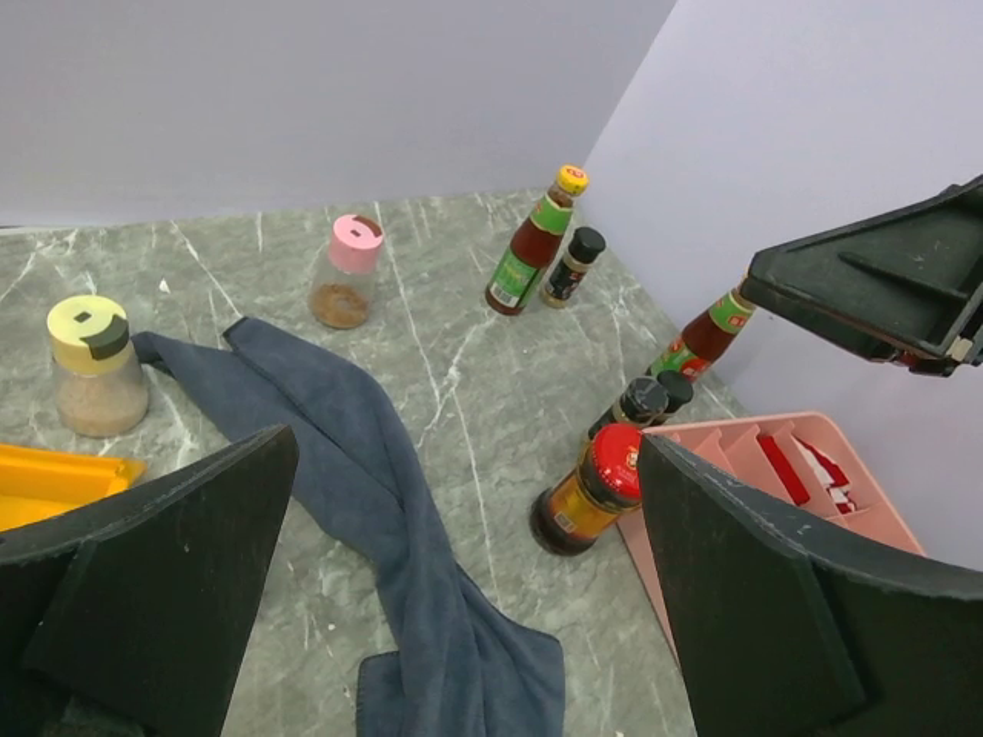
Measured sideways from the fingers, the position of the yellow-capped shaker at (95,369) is 0.269 m left.
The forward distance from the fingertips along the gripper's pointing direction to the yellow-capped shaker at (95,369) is 0.180 m.
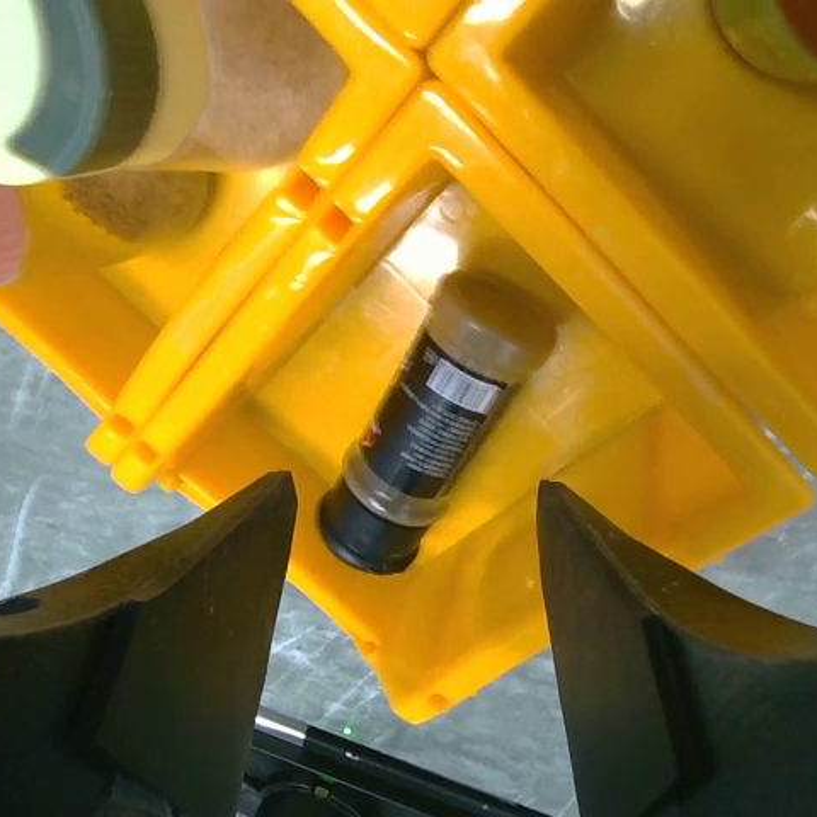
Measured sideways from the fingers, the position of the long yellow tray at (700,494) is 0.068 m right.
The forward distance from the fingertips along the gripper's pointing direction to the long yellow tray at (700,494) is 0.006 m.
